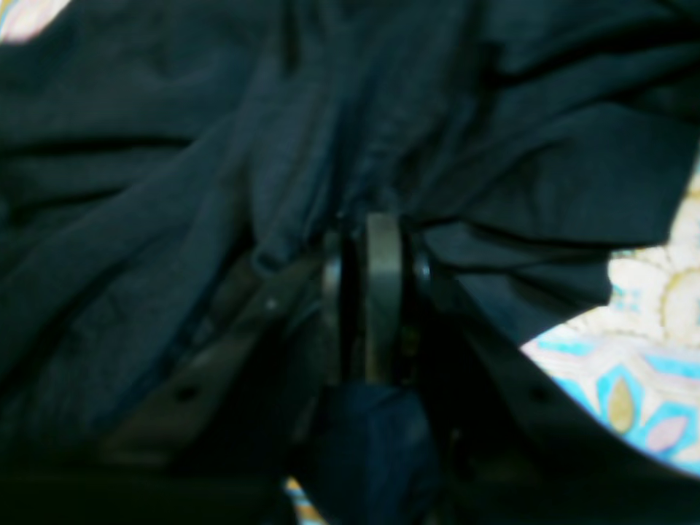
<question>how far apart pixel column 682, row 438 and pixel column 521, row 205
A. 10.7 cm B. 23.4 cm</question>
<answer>A.</answer>
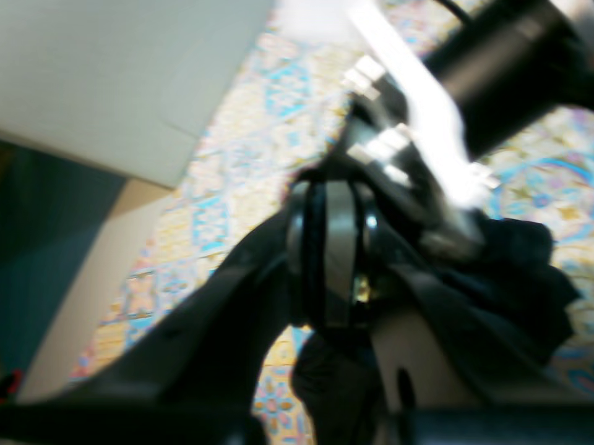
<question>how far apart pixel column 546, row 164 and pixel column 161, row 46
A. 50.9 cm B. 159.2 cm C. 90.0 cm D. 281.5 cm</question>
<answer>A.</answer>
